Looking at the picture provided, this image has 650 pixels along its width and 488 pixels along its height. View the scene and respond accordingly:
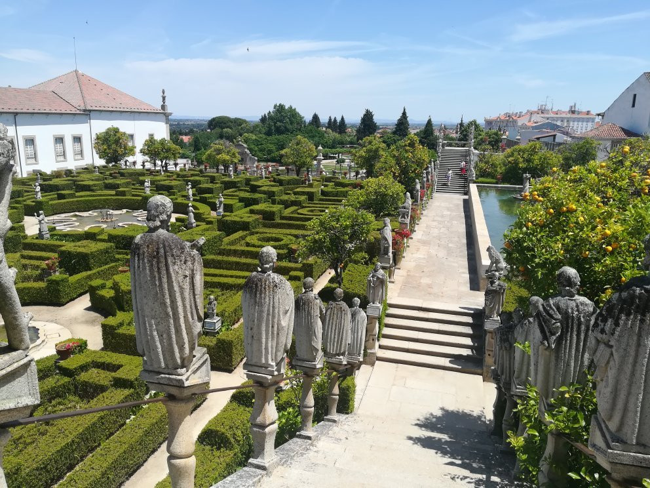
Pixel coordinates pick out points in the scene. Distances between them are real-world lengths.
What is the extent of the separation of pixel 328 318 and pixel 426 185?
27987 mm

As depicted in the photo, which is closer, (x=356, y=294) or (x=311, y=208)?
(x=356, y=294)

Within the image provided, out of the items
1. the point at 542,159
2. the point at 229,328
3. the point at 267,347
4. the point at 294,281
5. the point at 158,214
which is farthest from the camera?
the point at 542,159

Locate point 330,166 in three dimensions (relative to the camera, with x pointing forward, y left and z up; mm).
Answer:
(68188, -823, 11470)

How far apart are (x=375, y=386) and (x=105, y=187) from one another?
31.3 meters

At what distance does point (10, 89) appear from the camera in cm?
4522

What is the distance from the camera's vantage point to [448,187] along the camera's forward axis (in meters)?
41.2

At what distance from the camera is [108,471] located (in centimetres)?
765

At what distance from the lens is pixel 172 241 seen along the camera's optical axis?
3.98 meters

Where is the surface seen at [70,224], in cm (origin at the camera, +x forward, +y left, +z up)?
(2741, 1511, 115)

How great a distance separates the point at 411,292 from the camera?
640 inches

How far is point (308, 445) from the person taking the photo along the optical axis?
719 cm

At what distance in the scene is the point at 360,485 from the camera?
582 centimetres

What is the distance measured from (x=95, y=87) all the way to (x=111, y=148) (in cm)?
1382

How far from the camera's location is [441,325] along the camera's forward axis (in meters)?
14.2

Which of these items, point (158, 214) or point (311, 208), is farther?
point (311, 208)

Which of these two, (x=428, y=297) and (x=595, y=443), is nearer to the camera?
(x=595, y=443)

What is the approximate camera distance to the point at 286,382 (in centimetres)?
1025

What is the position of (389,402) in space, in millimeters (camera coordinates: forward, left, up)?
(10891, -1523, -3733)

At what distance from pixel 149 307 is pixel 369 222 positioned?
12.3m

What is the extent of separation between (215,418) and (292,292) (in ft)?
13.8

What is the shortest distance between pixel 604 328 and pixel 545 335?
1.47 m

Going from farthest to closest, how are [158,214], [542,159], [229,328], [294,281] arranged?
[542,159], [294,281], [229,328], [158,214]
